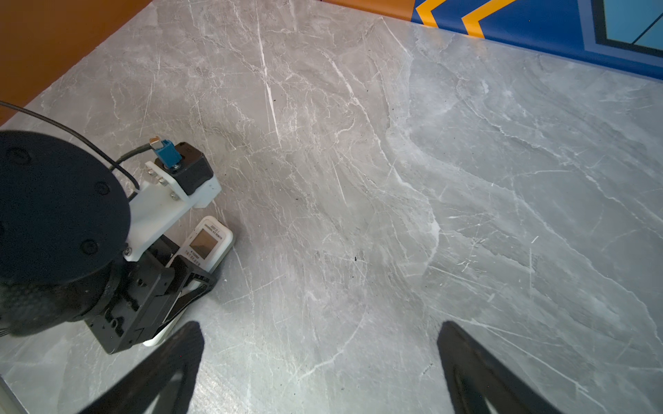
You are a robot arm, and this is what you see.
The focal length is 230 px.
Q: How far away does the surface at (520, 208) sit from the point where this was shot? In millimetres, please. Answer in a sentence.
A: The surface at (520, 208) appears at a camera distance of 274 mm.
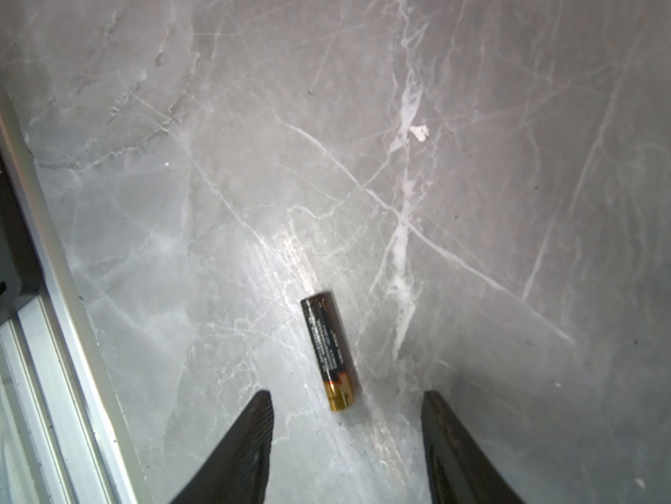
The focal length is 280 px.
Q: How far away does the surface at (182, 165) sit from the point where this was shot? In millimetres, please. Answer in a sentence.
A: The surface at (182, 165) appears at a camera distance of 147 mm.
